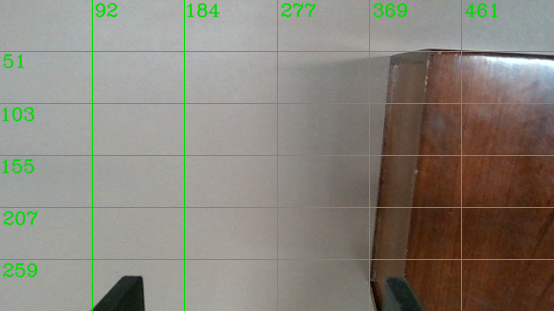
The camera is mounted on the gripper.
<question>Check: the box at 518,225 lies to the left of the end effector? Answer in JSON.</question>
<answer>{"value": false}</answer>
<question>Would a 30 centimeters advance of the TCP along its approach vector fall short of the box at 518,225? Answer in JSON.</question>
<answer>{"value": false}</answer>
